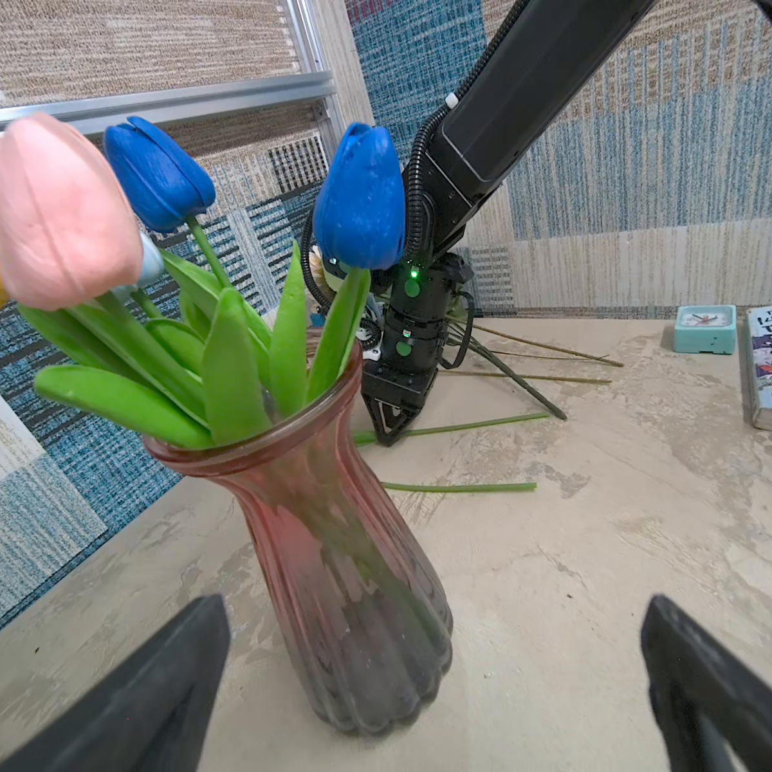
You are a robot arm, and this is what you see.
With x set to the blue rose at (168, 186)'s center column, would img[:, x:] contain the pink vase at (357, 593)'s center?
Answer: yes
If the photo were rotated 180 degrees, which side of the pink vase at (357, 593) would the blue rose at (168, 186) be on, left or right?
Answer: right
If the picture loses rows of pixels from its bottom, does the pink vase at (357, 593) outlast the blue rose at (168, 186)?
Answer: no
